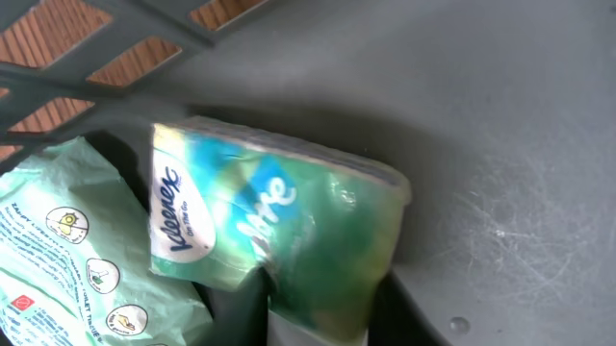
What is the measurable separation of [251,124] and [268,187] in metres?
0.03

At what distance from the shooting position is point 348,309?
0.08 metres

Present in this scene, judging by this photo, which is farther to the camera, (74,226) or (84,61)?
(74,226)

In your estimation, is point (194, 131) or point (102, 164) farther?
point (102, 164)

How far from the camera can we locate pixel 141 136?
0.383 feet

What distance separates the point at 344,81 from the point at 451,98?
3.3 cm

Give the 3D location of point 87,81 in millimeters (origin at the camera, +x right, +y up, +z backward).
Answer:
(-62, 26, -87)

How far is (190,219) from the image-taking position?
0.09 meters

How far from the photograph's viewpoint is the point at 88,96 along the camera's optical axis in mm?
94

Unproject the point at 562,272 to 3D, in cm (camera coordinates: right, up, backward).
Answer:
(7.8, -3.0, -9.5)

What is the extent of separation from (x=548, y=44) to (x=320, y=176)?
0.07 metres

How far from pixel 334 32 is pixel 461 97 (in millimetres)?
43

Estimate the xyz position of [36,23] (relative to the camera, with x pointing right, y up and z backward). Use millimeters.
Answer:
(-105, 58, -119)

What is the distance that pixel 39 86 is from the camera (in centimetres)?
8.1

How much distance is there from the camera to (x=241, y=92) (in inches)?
4.11

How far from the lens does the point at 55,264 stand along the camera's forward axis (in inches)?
4.22

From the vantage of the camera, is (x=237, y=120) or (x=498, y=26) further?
(x=237, y=120)

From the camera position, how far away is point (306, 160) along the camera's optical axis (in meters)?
0.08

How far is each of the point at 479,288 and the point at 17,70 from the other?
142 millimetres

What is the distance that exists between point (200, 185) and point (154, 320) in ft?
0.18

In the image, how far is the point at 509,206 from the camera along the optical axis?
95mm
